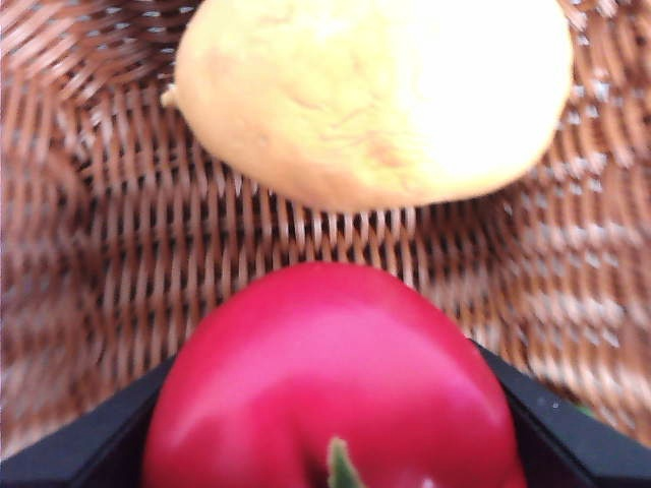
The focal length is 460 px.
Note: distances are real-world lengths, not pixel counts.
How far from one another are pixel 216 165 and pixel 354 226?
50 millimetres

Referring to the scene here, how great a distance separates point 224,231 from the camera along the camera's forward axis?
0.504 feet

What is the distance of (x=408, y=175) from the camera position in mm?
104

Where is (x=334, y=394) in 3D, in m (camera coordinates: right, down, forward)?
(0.000, 0.023, 0.070)

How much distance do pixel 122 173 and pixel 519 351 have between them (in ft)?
0.461

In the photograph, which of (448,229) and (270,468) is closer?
(270,468)

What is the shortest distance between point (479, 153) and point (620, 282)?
0.176ft

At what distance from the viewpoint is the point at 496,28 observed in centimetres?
9.7

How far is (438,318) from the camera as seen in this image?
8.5 centimetres

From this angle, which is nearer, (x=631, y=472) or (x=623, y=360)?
(x=631, y=472)

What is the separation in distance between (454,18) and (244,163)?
5.5 cm

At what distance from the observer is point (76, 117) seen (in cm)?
14.4

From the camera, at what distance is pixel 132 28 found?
13.2cm

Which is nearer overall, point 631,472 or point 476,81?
point 631,472

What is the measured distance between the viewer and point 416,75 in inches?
3.69

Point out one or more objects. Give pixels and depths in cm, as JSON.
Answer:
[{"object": "yellow-orange fruit", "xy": [371, 97], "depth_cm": 9.3}, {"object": "tomato", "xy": [335, 381], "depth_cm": 7.0}]

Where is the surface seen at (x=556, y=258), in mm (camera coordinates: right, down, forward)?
(65, 4, 135)

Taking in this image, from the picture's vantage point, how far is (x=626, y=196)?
0.380ft
